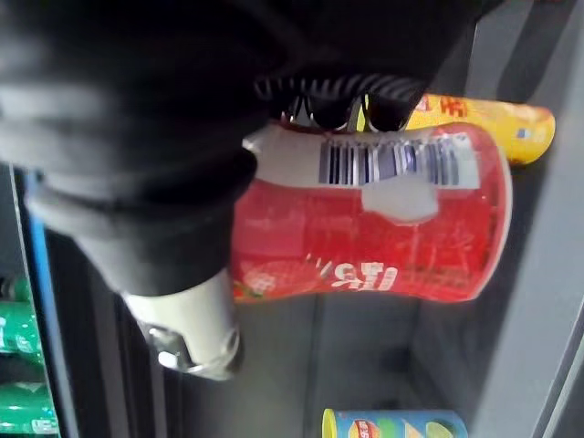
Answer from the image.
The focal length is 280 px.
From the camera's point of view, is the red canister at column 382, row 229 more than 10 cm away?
no

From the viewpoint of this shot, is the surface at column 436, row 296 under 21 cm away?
yes

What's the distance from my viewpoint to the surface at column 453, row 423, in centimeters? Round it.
Estimated at 33 cm.

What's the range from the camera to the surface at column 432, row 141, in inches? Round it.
Maybe 3 in.

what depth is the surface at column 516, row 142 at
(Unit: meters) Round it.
That's 0.24 m.

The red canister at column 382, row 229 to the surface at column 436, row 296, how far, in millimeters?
It comes to 32 mm.

